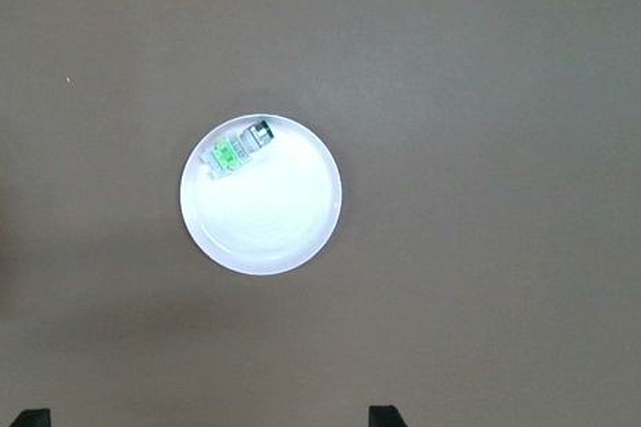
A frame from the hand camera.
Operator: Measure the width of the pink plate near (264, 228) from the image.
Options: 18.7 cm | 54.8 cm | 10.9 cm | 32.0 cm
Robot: 18.7 cm
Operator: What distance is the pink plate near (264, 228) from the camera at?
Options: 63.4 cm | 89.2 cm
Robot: 63.4 cm
